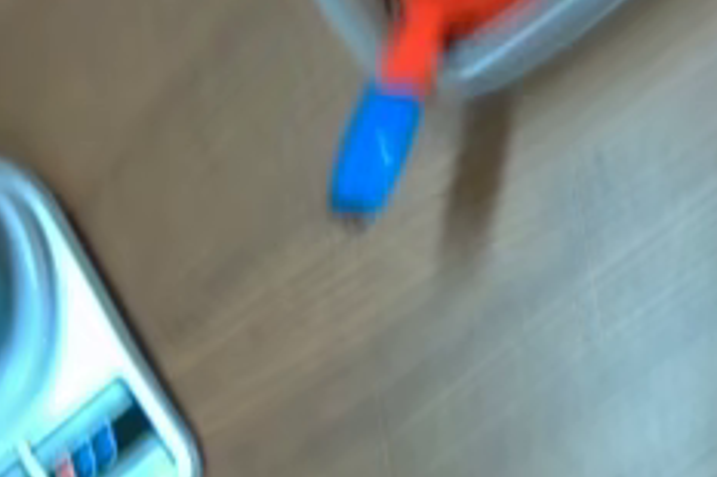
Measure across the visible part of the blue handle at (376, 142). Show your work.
Physical size ~ 4.9 cm
Edge pixels: (351, 214), (395, 89)
Size in the image = sqrt((395 - 351)**2 + (214 - 89)**2) = 133 px
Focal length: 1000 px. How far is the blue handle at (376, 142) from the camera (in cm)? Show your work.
Depth = focal length * physical size / size in the image = 1000 * 4.9 / 133 = 36.8 cm
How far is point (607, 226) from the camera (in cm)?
40.2
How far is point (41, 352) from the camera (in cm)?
47.6
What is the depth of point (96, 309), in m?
0.475
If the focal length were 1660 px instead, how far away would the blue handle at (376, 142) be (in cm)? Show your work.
Depth = focal length * physical size / size in the image = 1660 * 4.9 / 133 = 61.2 cm
